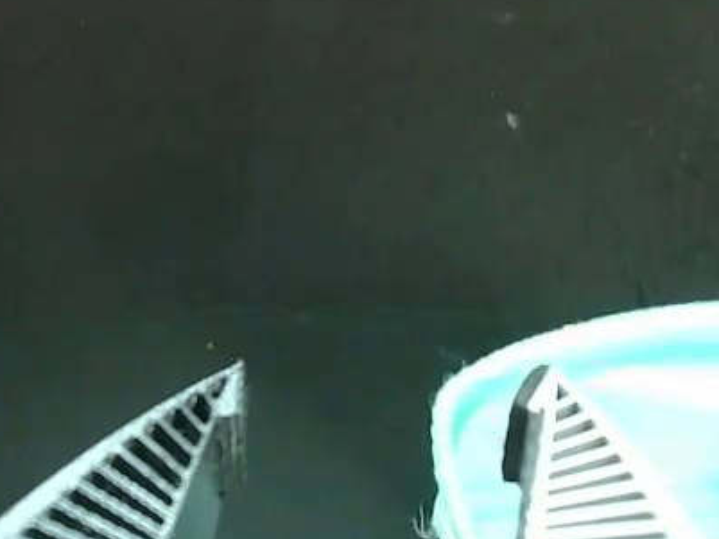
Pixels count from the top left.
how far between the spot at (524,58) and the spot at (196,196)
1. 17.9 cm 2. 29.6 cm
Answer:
1. 17.9 cm
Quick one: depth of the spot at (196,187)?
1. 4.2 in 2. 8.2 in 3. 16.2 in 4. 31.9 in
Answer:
3. 16.2 in
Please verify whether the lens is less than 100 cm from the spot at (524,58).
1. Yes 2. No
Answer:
1. Yes
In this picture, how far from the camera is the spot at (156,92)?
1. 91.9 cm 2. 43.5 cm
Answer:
2. 43.5 cm
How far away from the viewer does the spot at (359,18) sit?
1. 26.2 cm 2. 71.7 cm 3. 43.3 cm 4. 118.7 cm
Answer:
3. 43.3 cm
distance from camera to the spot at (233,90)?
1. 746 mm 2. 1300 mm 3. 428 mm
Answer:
3. 428 mm
